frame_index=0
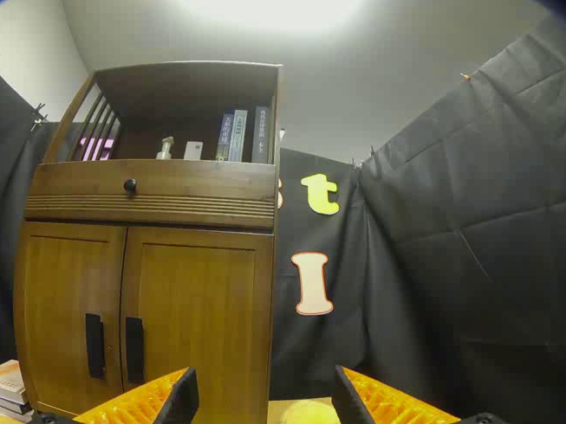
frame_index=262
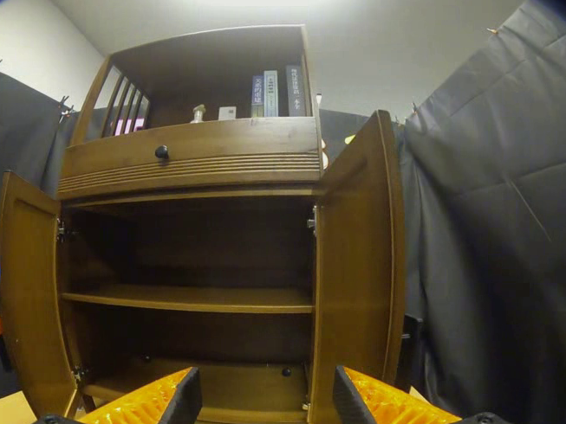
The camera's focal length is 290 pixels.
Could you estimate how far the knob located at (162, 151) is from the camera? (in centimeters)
47.4
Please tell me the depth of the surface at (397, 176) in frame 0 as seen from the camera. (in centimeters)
121.1
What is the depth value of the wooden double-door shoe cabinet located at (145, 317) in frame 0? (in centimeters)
42.0
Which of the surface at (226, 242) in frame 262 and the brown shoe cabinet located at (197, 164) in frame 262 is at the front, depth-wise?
brown shoe cabinet located at (197, 164) in frame 262
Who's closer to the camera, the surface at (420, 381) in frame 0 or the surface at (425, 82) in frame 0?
surface at (420, 381) in frame 0
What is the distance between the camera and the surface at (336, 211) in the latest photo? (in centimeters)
33.9
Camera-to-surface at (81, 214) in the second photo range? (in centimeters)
54.4
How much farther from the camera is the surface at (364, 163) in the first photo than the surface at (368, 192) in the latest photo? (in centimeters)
135.3
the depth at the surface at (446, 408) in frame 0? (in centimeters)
57.2
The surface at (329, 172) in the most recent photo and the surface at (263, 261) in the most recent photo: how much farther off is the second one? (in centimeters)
40.9
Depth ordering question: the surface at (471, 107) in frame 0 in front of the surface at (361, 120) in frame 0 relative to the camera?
yes
